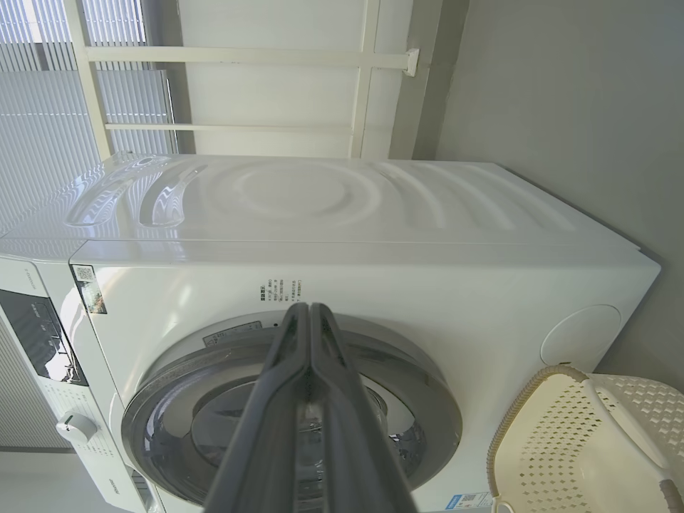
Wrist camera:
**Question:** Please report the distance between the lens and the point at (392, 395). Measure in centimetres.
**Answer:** 43.2 centimetres.

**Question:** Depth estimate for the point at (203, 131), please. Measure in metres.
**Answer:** 0.971 metres.

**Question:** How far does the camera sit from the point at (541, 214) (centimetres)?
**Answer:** 50.5 centimetres.

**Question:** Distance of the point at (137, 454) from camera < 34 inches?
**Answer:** Yes.

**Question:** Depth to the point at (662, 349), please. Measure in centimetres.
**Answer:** 43.3 centimetres.

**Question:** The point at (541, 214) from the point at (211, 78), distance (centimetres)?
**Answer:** 87.0 centimetres.

